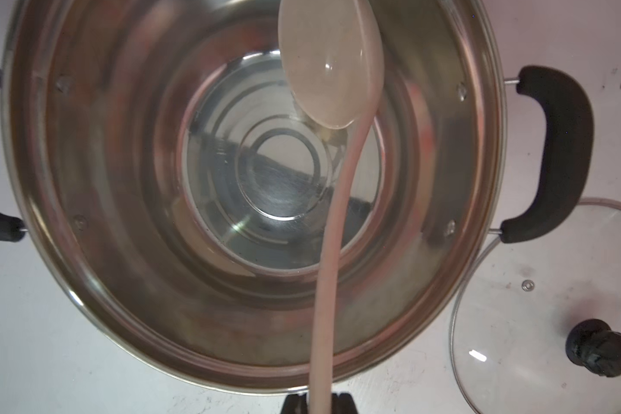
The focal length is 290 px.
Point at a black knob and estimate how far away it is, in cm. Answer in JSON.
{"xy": [599, 349], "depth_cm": 25.6}
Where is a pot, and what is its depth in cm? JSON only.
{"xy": [172, 169], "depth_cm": 25.9}
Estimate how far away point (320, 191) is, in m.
0.272
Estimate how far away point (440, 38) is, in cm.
16.1
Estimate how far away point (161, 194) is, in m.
0.250
